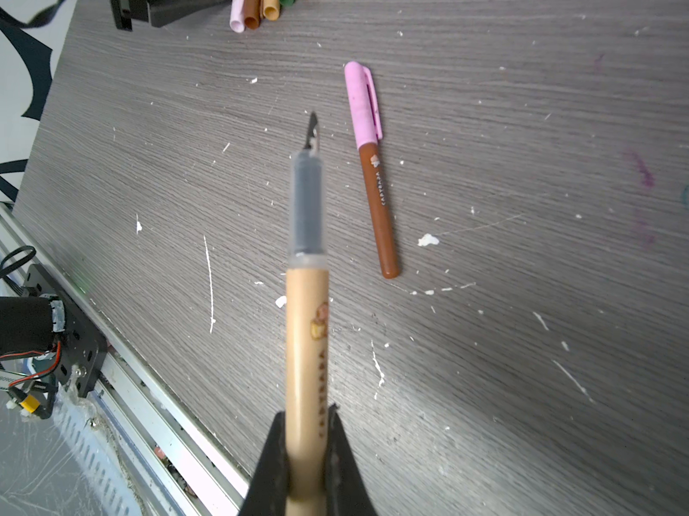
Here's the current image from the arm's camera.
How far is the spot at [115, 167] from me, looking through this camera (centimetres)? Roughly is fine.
30 centimetres

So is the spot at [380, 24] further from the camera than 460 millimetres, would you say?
No

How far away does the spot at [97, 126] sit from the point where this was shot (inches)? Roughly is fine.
13 inches

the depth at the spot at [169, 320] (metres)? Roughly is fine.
0.25 metres

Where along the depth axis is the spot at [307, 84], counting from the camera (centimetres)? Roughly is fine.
22 centimetres

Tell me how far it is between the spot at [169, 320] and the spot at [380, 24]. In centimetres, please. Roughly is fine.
28 centimetres

